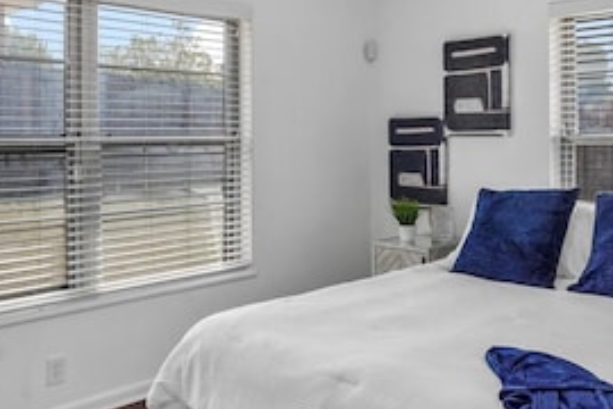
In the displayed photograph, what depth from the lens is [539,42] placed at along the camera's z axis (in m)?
3.78

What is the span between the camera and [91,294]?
360cm

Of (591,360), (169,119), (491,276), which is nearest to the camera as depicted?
(591,360)

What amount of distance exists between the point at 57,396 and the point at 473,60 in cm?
287

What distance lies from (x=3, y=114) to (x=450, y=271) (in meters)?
2.20

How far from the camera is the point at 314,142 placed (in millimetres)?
4468

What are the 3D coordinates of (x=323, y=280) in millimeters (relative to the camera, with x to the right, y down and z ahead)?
(134, 484, 4601)

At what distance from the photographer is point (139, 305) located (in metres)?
3.78

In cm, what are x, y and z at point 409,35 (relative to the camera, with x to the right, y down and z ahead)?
(71, -114, 451)

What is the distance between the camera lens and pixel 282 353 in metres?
2.24

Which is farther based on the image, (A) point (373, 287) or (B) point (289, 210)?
(B) point (289, 210)

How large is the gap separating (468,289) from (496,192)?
66 centimetres

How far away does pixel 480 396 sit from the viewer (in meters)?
1.79

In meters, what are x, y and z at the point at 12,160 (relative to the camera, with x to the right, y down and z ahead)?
(-1.33, -0.22, 3.35)

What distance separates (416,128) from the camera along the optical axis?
447cm

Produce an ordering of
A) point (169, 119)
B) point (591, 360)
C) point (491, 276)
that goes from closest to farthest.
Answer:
point (591, 360) → point (491, 276) → point (169, 119)

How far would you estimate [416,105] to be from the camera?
4.49 metres

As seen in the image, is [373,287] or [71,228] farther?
[71,228]

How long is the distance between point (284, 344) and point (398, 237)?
2.28 meters

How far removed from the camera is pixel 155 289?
12.5ft

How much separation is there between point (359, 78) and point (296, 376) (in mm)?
2950

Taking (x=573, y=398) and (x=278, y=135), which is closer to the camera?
(x=573, y=398)

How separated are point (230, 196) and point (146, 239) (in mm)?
584
